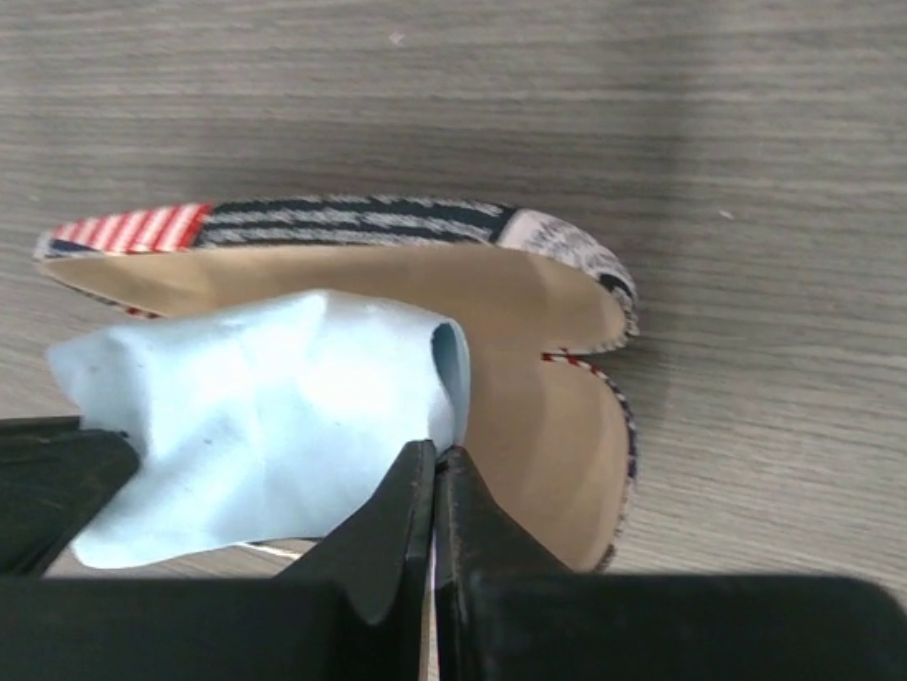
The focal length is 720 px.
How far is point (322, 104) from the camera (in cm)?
18.8
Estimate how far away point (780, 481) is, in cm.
17.0
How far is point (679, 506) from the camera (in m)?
0.184
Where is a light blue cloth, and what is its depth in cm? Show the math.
Location: (266, 395)
Edges: (247, 306), (284, 536)
Size in pixels = √((284 − 247)² + (536 − 306)²) = 233 px
Physical size ≈ 5.7 cm
Depth = focal length × physical size / size in pixels = 720 × 5.7 / 233 = 17.6 cm
